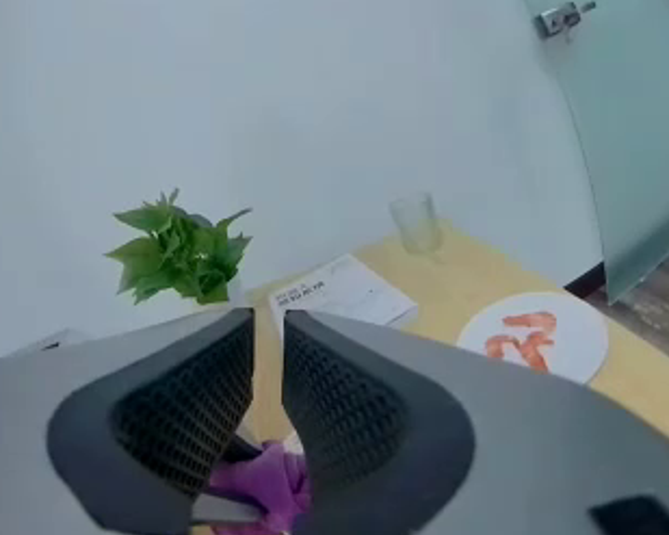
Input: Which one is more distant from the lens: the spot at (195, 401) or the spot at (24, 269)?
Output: the spot at (24, 269)
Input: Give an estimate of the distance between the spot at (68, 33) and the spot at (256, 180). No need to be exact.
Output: roughly 87 centimeters
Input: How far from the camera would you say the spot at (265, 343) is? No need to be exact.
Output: roughly 54 centimeters
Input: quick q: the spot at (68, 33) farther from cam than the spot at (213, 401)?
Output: yes
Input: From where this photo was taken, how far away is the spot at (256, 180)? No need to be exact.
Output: roughly 94 centimeters
